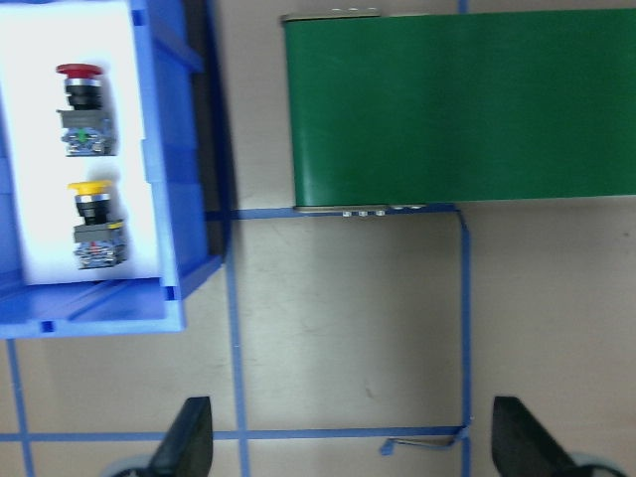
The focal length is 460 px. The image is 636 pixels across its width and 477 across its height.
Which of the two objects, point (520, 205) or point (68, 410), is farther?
point (68, 410)

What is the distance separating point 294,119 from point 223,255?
6.49 inches

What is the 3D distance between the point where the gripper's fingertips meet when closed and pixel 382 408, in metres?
0.357

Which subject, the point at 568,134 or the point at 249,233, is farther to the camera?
the point at 249,233

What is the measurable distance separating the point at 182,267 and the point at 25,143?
204 millimetres

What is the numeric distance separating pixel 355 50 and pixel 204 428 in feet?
1.066

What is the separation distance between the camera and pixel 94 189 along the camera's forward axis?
408mm

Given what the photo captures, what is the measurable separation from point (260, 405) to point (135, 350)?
14.5 cm

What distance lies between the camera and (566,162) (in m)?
0.386

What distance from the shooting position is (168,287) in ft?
1.094

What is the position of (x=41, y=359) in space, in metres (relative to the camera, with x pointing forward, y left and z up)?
(0.490, 0.298, -0.127)

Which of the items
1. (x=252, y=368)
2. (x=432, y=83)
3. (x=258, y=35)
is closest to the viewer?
(x=432, y=83)

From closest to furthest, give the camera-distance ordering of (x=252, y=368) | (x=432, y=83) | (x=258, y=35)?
1. (x=432, y=83)
2. (x=258, y=35)
3. (x=252, y=368)

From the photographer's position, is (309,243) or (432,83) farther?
(309,243)

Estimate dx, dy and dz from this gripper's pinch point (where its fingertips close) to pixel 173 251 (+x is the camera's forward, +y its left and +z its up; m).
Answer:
(0.171, 0.118, 0.049)

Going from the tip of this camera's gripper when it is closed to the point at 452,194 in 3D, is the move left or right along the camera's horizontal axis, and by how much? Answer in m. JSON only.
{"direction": "right", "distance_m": 0.099}

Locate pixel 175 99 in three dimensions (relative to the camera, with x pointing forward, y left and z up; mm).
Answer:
(387, 122, 118)

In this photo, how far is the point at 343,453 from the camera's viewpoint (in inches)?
19.66

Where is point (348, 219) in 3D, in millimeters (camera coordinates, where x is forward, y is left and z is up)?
(464, -28, 21)

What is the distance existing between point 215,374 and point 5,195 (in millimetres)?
265

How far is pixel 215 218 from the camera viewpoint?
0.465 metres

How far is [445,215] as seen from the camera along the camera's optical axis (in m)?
0.462

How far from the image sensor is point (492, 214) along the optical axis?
0.461 meters

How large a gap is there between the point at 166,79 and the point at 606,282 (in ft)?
1.508

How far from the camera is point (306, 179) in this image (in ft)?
1.278

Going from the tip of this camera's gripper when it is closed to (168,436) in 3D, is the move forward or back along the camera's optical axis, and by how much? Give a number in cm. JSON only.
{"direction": "back", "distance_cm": 4.0}

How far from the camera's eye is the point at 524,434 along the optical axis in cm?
12.3
